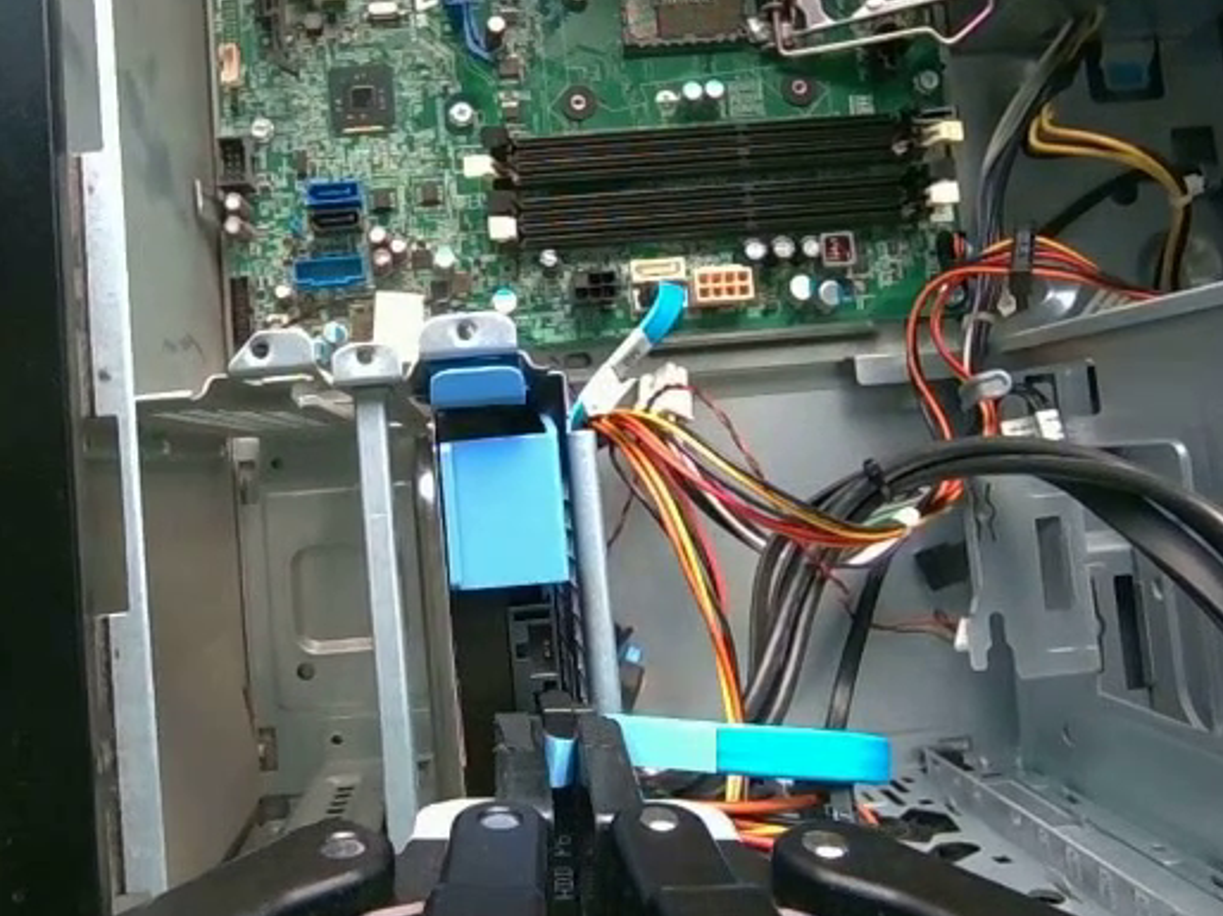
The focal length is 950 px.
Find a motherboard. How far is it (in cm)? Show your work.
Location: (503, 93)
Edges: (217, 82), (941, 82)
Size in the image = 941 - 217 = 724 px
Actual size: about 24.6 cm
Distance = focal length * actual size / size in the image = 950 * 24.6 / 724 = 32.3 cm
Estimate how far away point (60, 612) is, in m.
0.146
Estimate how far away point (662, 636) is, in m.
0.320
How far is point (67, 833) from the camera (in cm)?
14.3
